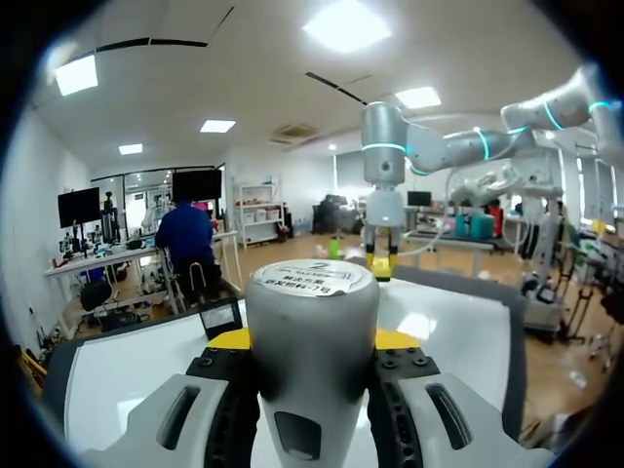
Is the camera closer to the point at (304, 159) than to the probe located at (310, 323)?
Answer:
No.
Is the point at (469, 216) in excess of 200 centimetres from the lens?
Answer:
No.
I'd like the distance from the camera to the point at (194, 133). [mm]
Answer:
I'd estimate 3184 millimetres.
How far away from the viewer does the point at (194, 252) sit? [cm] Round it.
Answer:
Looks like 143 centimetres.
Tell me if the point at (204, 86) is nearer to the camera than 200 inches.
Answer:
Yes.
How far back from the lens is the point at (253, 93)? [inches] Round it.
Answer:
I'd say 89 inches.
